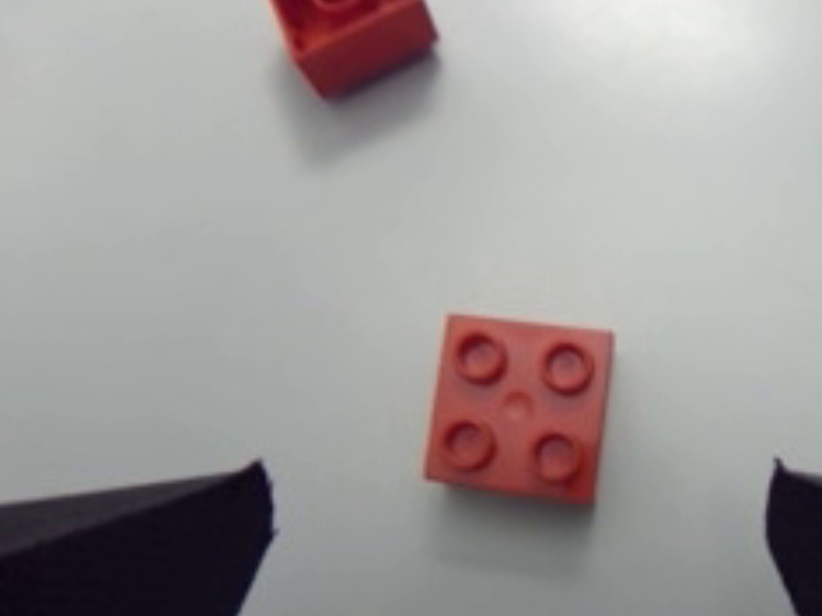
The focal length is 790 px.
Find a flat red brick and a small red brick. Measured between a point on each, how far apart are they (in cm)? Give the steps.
Flat red brick: pixel (519, 407), depth ≈ 14.3 cm
Small red brick: pixel (348, 1), depth ≈ 16.8 cm
Offset in the image plane ≈ 9.4 cm
Depth offset = 16.8 - 14.3 = 2.5 cm
Straight-line distance = √(offset in the image plane² + depth offset²) = √(9.4² + 2.5²) = 9.7 cm
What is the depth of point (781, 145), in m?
0.168
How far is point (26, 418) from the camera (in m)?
0.177
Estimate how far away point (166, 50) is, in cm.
19.9
